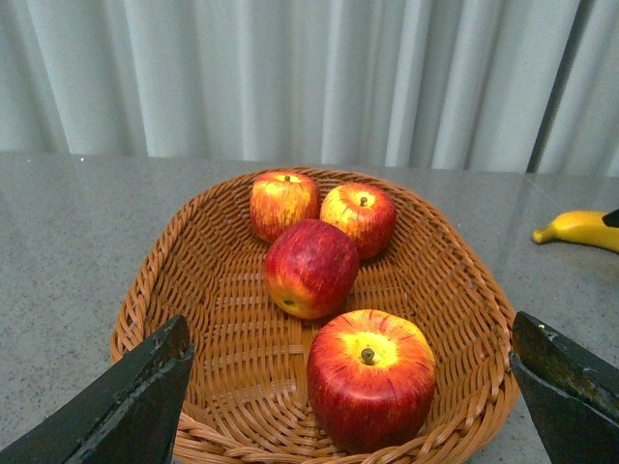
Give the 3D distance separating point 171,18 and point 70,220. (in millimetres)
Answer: About 332 millimetres
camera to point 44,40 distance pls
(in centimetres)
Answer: About 56.4 centimetres
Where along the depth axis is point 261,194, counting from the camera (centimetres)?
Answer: About 35.9 centimetres
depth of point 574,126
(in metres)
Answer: About 0.616 metres
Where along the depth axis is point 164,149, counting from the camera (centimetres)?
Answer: About 65.7 centimetres
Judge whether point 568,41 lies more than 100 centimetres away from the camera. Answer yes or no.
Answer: No
